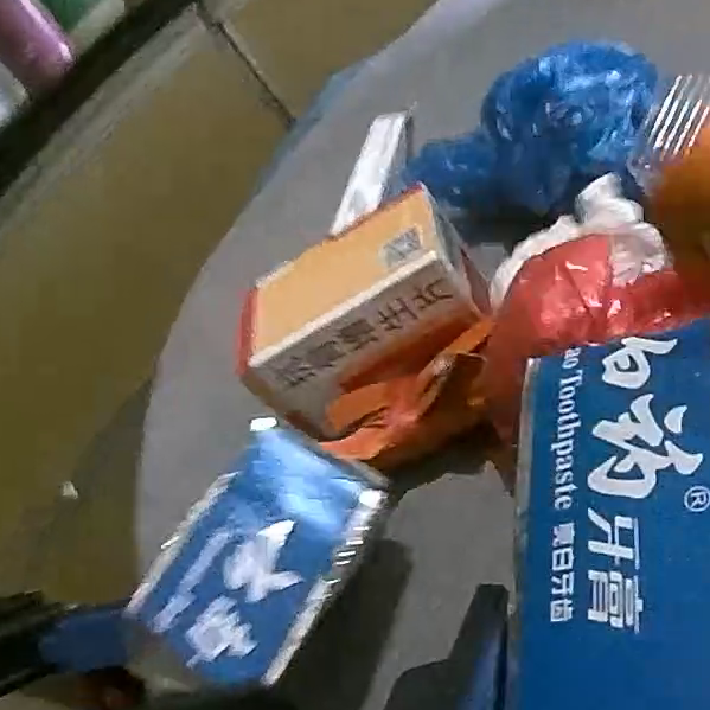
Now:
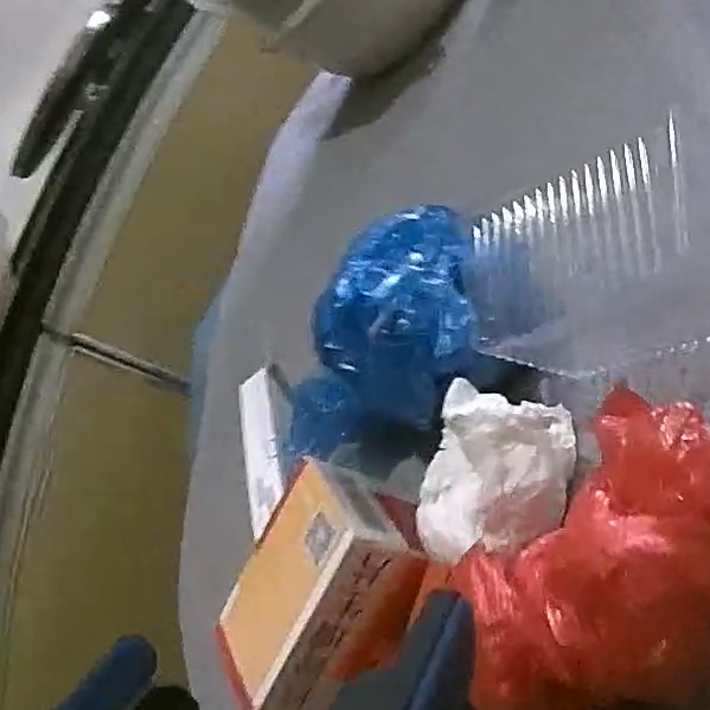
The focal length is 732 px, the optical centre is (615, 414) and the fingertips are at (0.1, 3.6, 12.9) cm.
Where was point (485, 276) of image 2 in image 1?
[664, 118]
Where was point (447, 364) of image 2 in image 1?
[594, 167]
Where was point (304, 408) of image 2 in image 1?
[425, 161]
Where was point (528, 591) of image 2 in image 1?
[604, 310]
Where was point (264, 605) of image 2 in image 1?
[310, 286]
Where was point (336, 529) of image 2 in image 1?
[422, 245]
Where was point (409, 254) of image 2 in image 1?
[609, 71]
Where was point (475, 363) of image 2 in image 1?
[620, 179]
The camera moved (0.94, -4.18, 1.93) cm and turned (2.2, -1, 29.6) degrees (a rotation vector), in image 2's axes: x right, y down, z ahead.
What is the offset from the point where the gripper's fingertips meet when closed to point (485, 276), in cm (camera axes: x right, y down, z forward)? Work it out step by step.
In image 1: (664, 118)
Lens distortion: too large to triangulate
Depth by eye: about 20.7 cm
Right of the camera: about -3.8 cm
Down from the camera: about -4.0 cm
From the fingertips = (right, down, depth) - fingertips = (-3.8, -4.0, 20.7) - (0.1, 3.6, 12.9) = (-3.9, -7.6, 7.8) cm
If I closed now, would that point be between the fingertips? no
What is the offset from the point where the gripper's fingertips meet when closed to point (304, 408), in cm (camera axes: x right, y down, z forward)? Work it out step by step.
In image 1: (425, 161)
Lens distortion: too large to triangulate
Depth by eye: about 27.1 cm
Right of the camera: about -12.3 cm
Down from the camera: about -0.2 cm
From the fingertips = (right, down, depth) - fingertips = (-12.3, -0.2, 27.1) - (0.1, 3.6, 12.9) = (-12.4, -3.8, 14.2) cm
If I closed now, would that point be between the fingertips? no
